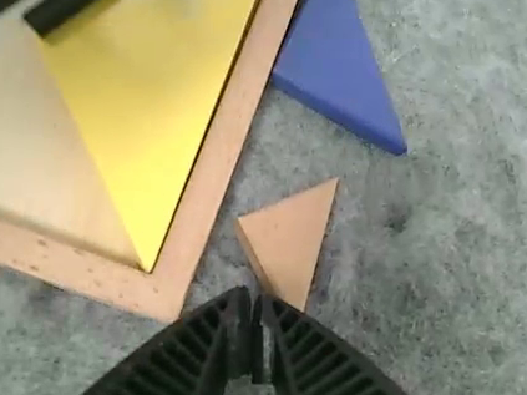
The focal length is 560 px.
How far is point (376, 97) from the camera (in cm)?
17.4
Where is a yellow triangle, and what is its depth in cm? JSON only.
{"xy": [140, 65], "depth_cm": 15.0}
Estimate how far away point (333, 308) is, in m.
0.163
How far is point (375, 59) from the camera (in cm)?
17.7
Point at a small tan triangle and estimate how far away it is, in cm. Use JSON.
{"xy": [280, 236], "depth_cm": 15.6}
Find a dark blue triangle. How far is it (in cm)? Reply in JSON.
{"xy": [325, 67], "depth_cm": 17.1}
